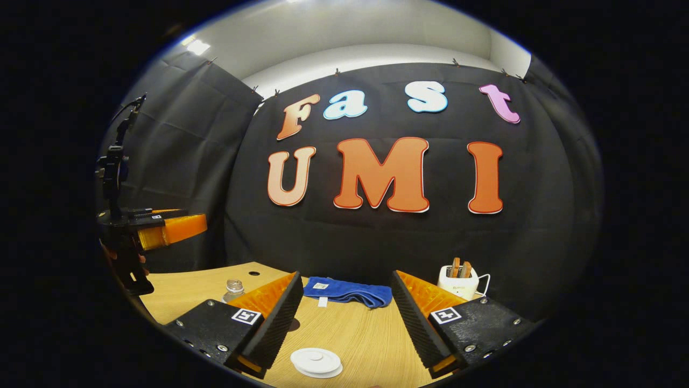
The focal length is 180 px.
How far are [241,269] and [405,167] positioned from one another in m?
0.90

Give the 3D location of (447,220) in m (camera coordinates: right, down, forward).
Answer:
(0.344, 0.084, 0.512)

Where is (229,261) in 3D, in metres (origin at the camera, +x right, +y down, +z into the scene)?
(-0.745, 0.457, 0.843)

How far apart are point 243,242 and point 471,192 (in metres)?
1.11

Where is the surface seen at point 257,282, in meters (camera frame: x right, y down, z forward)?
(-0.367, 0.396, 0.566)

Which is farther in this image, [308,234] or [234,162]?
[234,162]

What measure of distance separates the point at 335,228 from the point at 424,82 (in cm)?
93.4

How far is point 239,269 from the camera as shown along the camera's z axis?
0.65m

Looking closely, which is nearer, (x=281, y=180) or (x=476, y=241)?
(x=476, y=241)

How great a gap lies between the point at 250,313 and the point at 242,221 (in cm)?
96.1

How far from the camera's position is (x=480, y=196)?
1.502 feet

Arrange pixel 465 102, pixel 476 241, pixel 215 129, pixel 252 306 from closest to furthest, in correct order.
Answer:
pixel 252 306 < pixel 476 241 < pixel 465 102 < pixel 215 129

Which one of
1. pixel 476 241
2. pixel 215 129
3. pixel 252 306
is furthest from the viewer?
pixel 215 129

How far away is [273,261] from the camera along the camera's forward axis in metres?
0.75

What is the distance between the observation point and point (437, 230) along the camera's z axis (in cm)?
52.4

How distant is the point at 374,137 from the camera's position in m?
0.67

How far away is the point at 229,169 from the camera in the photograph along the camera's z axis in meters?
0.91

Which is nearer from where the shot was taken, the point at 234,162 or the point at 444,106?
the point at 444,106

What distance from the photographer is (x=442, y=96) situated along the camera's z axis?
57.2cm

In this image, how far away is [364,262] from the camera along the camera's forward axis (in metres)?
0.62

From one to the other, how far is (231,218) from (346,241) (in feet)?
2.45

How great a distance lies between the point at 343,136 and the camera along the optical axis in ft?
2.39

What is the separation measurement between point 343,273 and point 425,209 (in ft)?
1.40
